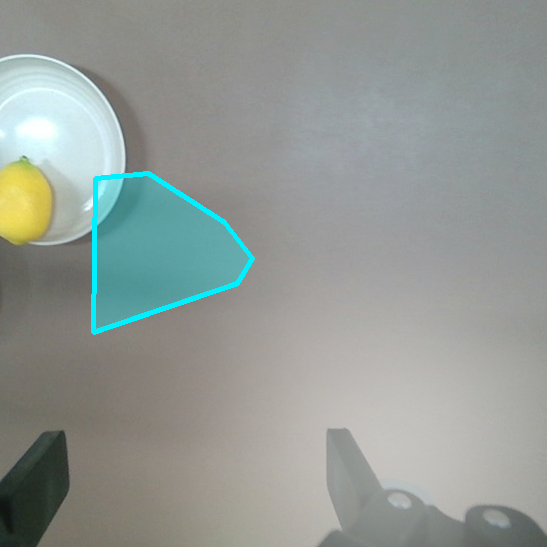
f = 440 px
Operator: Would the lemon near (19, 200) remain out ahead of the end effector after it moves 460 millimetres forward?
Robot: no
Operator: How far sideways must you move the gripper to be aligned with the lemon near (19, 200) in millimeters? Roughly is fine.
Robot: 196 to the left
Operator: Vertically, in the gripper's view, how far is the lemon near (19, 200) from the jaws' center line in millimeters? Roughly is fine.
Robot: 101 up
